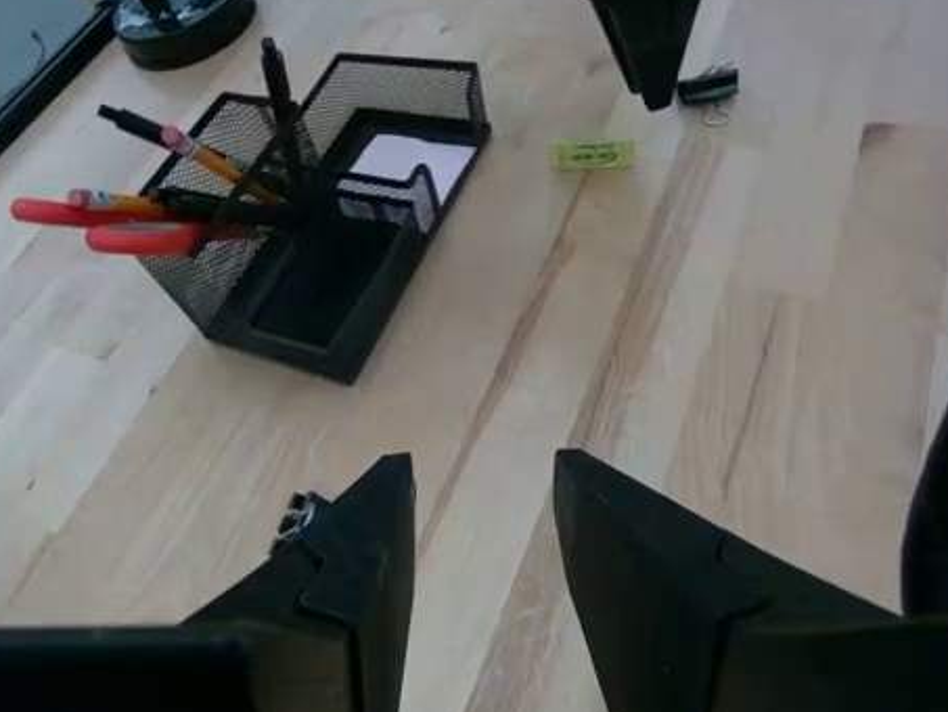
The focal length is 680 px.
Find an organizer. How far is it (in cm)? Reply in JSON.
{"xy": [291, 292], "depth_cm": 40.3}
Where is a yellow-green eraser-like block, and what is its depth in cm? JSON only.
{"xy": [580, 156], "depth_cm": 41.9}
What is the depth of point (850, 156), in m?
0.37
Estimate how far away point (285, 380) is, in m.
0.38
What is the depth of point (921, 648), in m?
0.04
